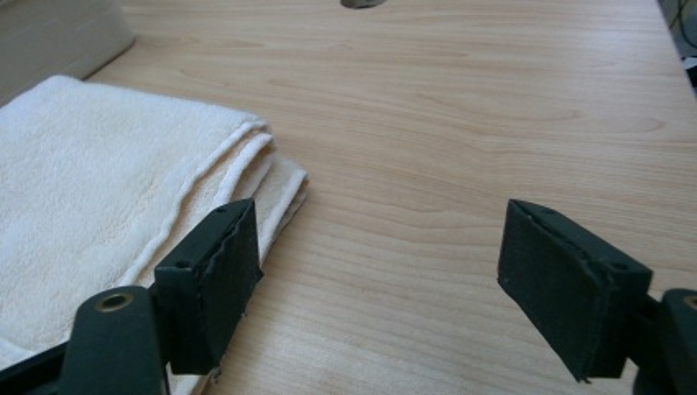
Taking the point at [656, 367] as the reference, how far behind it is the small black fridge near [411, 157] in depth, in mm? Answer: Can't see any small black fridge.
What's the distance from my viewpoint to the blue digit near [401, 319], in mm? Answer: Can't see any blue digit.
Guess how far the table near [459, 124] is from the lens. (in mm) Answer: 217 millimetres.
Give me the depth of the folded towel near [99, 190]. (in mm) Answer: 154 millimetres.
